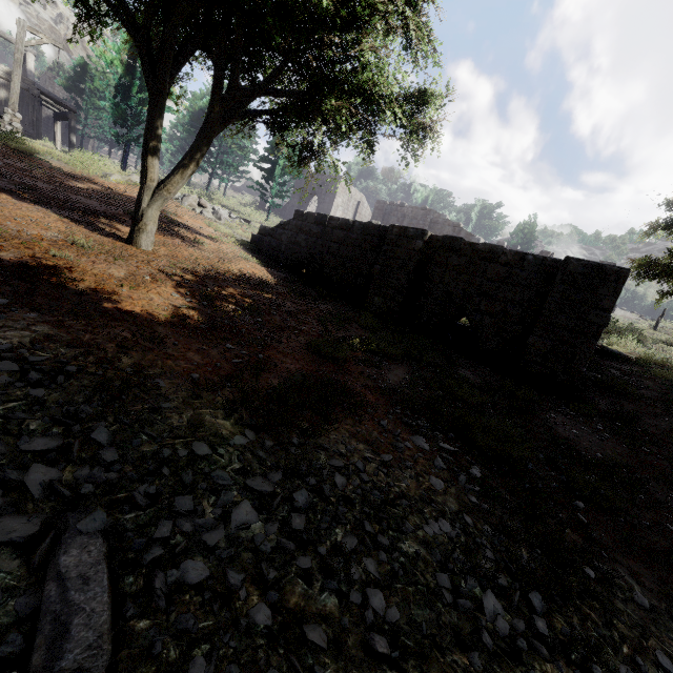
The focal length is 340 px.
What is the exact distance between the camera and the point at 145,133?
742 cm

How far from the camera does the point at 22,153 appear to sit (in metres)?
12.5

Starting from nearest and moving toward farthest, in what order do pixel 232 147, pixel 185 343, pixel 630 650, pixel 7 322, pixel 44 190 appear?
pixel 630 650, pixel 7 322, pixel 185 343, pixel 44 190, pixel 232 147

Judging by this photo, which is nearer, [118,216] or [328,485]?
[328,485]

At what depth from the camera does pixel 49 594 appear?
1650mm

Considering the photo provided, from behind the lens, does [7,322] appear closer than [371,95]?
Yes

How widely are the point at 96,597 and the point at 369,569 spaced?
1708 millimetres

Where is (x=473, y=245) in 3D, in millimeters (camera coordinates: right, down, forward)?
(3951, -2619, 9688)

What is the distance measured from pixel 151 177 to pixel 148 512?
7705mm

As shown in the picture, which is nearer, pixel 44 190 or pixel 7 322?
pixel 7 322

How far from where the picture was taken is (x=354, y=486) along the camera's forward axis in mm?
3297

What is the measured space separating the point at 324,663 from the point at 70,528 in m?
1.70

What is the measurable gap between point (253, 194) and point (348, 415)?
7429 cm

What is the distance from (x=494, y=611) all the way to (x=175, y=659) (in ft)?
7.14

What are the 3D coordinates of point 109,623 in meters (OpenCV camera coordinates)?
(-1.09, 1.38, 1.63)

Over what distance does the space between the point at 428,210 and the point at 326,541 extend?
107 ft

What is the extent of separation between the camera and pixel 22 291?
436 cm

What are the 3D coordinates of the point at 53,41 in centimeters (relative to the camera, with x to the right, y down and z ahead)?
(-1234, -1284, 1465)

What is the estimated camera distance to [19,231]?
6191 millimetres

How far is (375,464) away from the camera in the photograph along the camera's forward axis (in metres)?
3.73

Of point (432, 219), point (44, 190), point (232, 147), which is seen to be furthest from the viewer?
point (232, 147)

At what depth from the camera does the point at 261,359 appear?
5301mm

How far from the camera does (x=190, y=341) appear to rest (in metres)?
4.96
